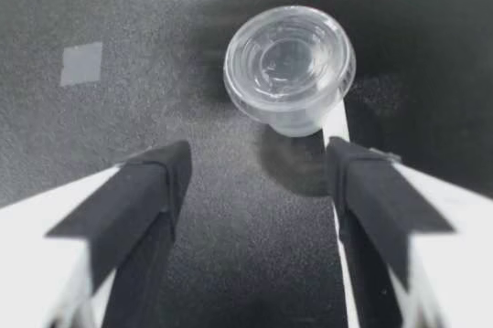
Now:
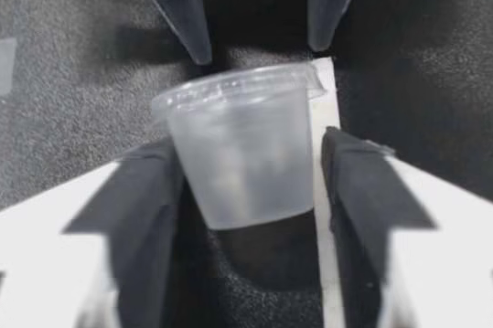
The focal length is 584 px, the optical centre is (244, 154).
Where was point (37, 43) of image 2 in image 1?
[118, 45]
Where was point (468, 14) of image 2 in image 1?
[429, 11]
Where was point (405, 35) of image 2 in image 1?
[384, 27]
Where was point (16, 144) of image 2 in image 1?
[105, 112]
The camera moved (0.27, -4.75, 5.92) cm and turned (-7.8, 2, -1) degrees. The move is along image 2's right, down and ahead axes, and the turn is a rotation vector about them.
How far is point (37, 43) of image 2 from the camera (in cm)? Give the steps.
Same point in image 1: (118, 45)
Lens distortion: small
Corrected for the turn = (118, 45) rotated by (7.8, -2, 1) degrees = (94, -44)
Parallax in y = -44 - 43 = -87 px
Pixels from centre = -44 - 154 = -198 px
Depth = (focal length × move down - pixels from centre × move ahead) / parallax = (584 × (-4.75) - (-198) × 5.92) / (-87) = (-2774 - (-1172.16)) / (-87) = -1601.84 / (-87) = 18.4 cm
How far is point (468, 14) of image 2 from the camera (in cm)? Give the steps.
Same point in image 1: (429, 11)
Lens distortion: small
Corrected for the turn = (429, 11) rotated by (7.8, -2, 1) degrees = (418, -71)
Parallax in y = -71 - 14 = -85 px
Pixels from centre = -71 - 154 = -225 px
Depth = (focal length × move down - pixels from centre × move ahead) / parallax = (584 × (-4.75) - (-225) × 5.92) / (-85) = (-2774 - (-1332)) / (-85) = -1442 / (-85) = 17.0 cm
